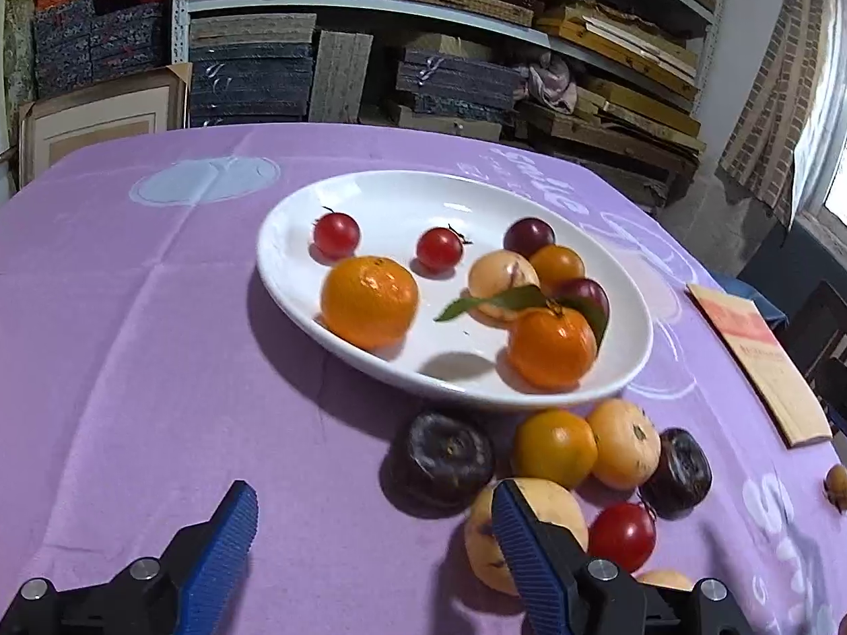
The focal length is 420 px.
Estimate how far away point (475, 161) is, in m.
0.52
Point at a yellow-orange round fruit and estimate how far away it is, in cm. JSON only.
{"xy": [367, 295], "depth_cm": 18.2}
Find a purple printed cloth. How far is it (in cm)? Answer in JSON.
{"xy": [124, 365], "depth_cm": 19.4}
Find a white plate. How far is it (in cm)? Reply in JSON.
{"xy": [442, 359], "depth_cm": 21.2}
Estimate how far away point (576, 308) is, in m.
0.19
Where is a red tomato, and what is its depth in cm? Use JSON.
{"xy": [622, 532], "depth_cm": 13.5}
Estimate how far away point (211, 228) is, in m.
0.30
